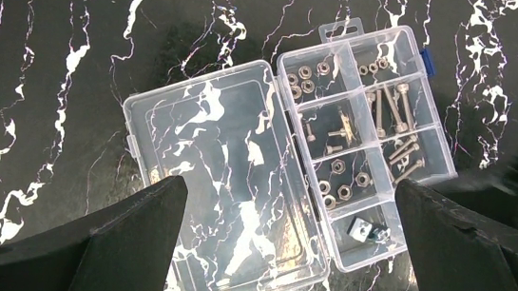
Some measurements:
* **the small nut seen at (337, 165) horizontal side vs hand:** right
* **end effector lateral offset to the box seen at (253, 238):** left: 4 cm
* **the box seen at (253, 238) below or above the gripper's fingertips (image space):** below
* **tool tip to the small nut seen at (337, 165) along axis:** 13 cm
